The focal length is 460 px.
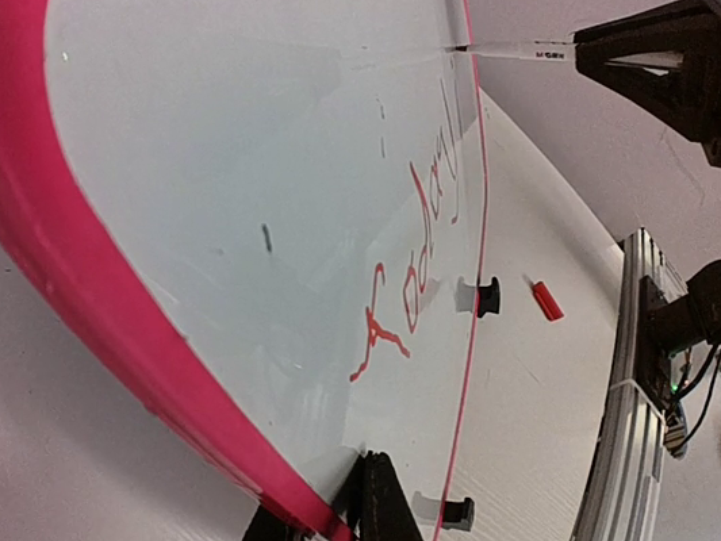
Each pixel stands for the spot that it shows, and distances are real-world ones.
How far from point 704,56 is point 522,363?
0.276 metres

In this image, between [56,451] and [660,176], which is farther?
[660,176]

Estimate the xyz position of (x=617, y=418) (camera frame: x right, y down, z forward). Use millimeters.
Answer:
(262, 153, 404)

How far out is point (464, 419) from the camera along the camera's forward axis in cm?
30.3

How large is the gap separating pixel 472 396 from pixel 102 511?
0.254 m

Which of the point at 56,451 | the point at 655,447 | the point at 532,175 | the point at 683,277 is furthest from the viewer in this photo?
the point at 683,277

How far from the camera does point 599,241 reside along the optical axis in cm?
57.5

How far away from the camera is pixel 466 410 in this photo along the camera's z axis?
0.307 meters

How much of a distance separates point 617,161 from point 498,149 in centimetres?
21.4

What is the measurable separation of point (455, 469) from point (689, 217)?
0.562m

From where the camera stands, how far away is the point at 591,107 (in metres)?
0.559

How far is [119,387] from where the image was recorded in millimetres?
203

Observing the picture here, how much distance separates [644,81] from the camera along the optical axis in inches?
7.90

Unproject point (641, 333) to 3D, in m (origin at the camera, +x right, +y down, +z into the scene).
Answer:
(0.347, 0.081, 0.493)

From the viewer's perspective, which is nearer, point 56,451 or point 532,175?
point 56,451

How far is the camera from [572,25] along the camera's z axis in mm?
510

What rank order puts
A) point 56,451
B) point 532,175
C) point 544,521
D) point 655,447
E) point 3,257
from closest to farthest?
point 56,451 → point 3,257 → point 544,521 → point 655,447 → point 532,175

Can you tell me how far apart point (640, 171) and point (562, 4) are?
0.259m

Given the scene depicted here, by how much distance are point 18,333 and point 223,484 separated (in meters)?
0.129

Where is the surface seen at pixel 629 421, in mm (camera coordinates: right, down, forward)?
(279, 158, 405)

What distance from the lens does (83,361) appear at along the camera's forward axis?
19.8cm

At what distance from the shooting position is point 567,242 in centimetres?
51.6

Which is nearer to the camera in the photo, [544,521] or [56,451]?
[56,451]
